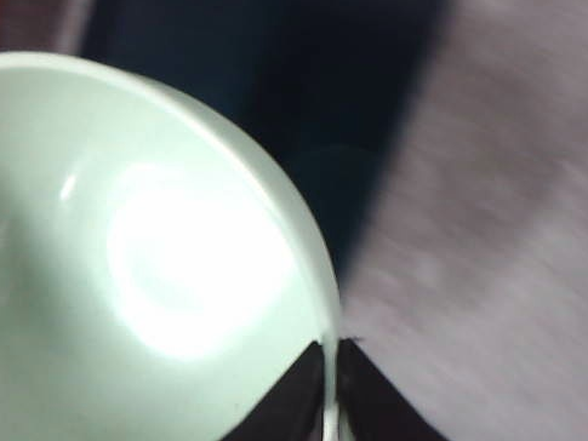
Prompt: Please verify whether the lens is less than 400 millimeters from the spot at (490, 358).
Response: Yes

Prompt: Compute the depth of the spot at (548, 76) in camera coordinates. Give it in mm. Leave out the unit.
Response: 213

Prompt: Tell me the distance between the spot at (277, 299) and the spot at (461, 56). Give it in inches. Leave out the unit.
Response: 5.2

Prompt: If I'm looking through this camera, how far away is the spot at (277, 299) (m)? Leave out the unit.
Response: 0.163

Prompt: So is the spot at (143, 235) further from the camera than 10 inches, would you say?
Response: No

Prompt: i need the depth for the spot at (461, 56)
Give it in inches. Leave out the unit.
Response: 8.8

